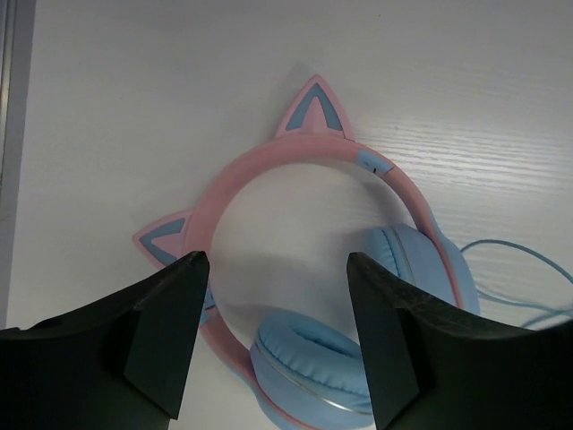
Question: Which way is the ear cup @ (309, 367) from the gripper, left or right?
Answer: right

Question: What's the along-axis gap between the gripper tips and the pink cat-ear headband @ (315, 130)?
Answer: 10.4 centimetres

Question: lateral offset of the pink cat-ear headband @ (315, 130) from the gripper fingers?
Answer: 2.3 centimetres to the right

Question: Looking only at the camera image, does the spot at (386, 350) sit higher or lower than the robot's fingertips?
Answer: lower

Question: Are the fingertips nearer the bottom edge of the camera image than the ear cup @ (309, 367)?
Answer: no

